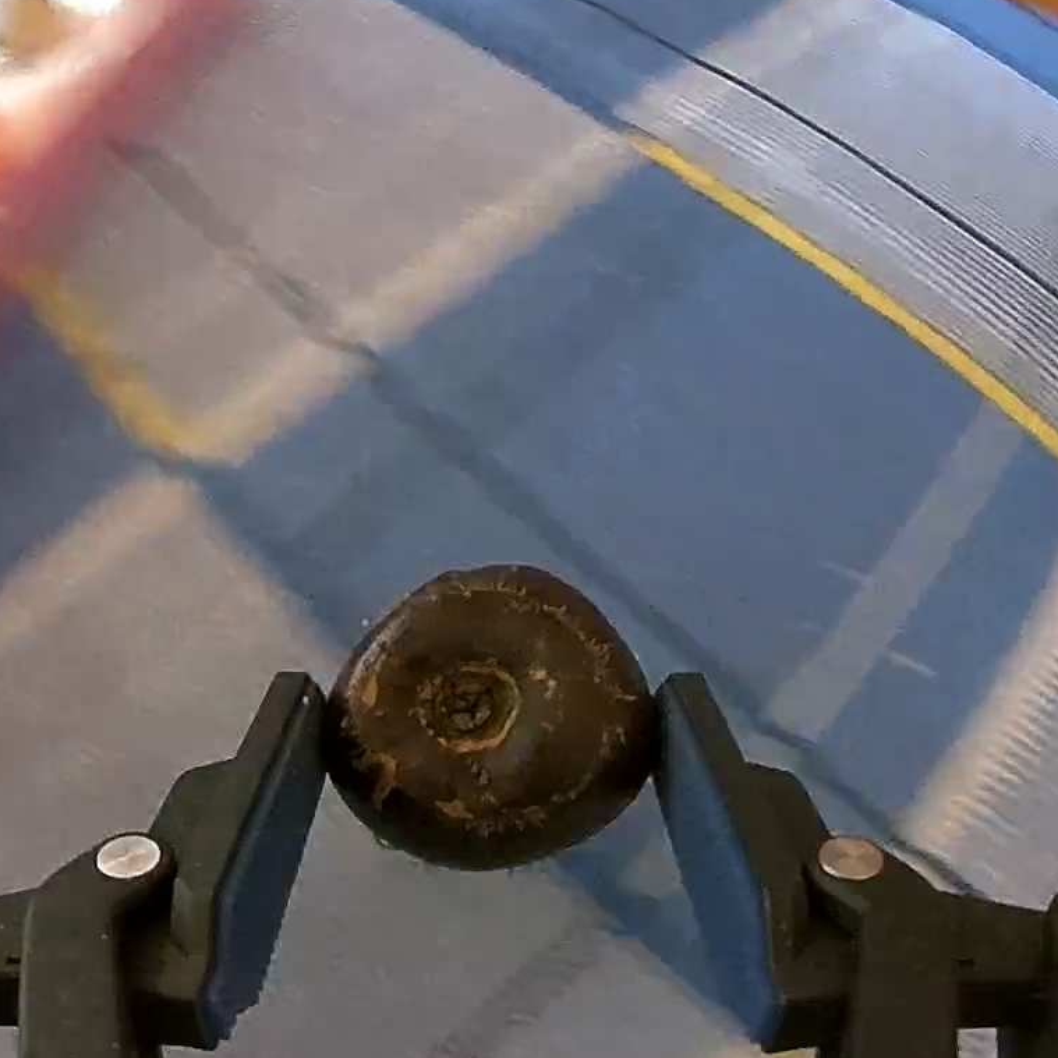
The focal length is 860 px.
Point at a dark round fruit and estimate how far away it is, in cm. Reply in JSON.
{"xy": [492, 719], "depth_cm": 11.1}
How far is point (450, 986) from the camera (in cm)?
13.9
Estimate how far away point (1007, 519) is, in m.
0.182
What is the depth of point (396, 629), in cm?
11.7
